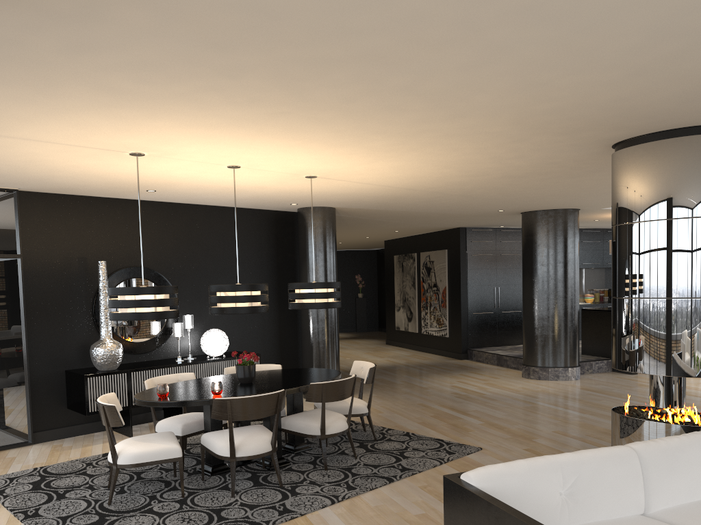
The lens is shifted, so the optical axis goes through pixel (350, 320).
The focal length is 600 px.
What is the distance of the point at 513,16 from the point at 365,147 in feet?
7.86

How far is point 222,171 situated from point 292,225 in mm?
3309

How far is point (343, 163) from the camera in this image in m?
5.41

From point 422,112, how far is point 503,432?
3.90 metres

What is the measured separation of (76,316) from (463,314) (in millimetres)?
7805

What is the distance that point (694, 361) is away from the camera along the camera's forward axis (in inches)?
176

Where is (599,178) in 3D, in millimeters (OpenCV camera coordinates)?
(2741, -1562, 6657)

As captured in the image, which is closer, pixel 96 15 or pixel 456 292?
pixel 96 15

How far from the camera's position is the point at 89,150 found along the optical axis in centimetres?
464

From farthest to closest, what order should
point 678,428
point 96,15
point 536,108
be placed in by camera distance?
point 678,428, point 536,108, point 96,15

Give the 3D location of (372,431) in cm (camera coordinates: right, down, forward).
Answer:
(23, 115, 625)

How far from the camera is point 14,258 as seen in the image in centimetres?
636

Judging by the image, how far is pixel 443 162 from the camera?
5.49 m

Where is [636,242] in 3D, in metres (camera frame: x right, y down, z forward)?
(2.23, -0.61, 4.70)

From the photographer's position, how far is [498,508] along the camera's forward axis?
2442 millimetres

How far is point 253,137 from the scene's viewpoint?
14.4 feet

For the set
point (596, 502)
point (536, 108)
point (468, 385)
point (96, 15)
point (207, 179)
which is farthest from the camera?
point (468, 385)

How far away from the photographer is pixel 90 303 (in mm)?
6950

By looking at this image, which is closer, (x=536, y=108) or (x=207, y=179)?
(x=536, y=108)

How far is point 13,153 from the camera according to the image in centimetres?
469

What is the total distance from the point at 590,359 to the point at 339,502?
7.32 m

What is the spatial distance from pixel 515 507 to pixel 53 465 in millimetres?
4670

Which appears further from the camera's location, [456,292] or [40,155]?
[456,292]
